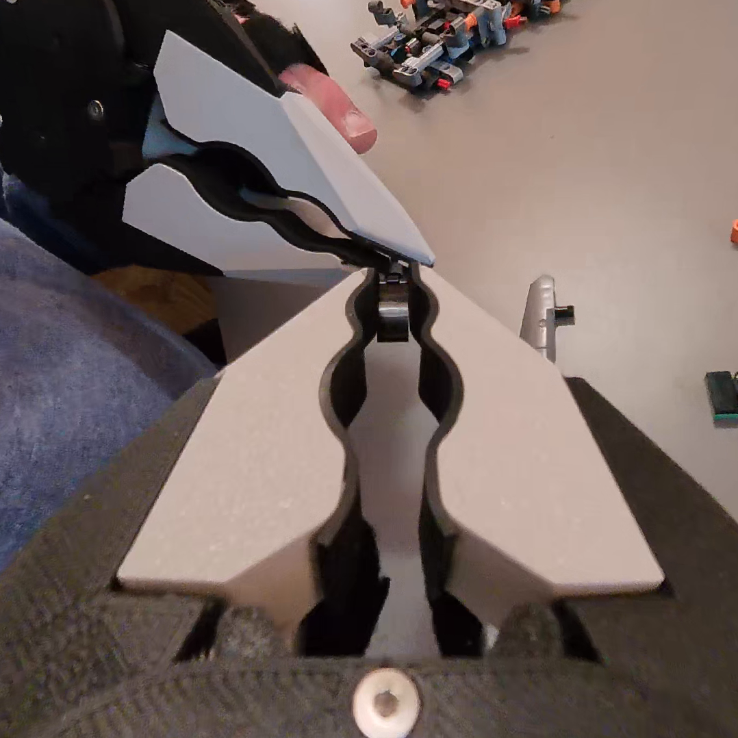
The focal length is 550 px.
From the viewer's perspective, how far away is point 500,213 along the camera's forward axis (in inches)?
10.87

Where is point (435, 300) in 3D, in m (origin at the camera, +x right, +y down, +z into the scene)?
(0.014, -0.015, 0.115)

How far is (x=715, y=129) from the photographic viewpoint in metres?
0.25

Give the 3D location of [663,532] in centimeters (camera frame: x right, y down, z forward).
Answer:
(3.7, 2.0, 6.9)

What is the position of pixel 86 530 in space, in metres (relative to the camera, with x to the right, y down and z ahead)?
(-0.035, 0.020, 0.073)

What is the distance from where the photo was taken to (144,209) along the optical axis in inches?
7.16

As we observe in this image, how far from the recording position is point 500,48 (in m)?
0.34

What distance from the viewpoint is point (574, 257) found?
249 mm

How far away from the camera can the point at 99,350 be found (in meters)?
0.24

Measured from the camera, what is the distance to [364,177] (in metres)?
0.16

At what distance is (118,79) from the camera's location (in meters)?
0.16

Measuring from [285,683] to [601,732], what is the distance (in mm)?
28

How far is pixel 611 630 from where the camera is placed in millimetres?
61
